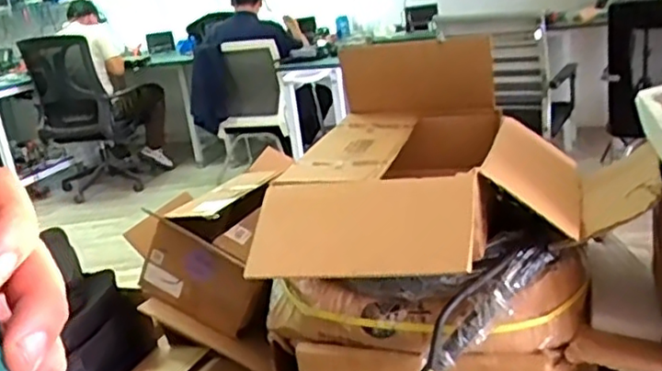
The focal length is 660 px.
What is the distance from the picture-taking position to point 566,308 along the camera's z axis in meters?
1.32

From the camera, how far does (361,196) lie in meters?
1.20

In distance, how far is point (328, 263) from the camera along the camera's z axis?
116.9 centimetres

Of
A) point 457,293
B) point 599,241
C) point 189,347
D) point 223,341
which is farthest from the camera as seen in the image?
point 189,347

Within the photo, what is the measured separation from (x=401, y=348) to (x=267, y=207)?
378 mm

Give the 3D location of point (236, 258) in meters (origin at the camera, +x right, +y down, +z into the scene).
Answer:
(-0.214, 0.166, 1.510)

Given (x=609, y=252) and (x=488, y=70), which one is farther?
(x=488, y=70)

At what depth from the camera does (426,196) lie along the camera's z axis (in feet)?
3.73

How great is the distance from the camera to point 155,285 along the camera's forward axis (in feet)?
5.49

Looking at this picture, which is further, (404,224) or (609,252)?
(609,252)

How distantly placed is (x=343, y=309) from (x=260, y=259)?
0.24 meters

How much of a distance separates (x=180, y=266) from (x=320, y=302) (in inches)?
17.25

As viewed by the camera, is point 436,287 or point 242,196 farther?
point 242,196

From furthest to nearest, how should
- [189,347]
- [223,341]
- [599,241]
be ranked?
1. [189,347]
2. [223,341]
3. [599,241]

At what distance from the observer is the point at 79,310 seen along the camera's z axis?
1.70 m

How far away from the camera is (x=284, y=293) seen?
4.699 feet

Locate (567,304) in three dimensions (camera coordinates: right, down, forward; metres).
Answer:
(0.473, 0.238, 1.327)

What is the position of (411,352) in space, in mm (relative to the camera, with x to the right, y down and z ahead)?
(155, 321, 1277)

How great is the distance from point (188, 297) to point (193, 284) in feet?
0.13

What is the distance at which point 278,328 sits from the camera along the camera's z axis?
143.9 cm

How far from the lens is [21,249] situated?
0.23 metres

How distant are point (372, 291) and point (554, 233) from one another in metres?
0.36

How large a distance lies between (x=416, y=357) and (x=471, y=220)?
0.33 m
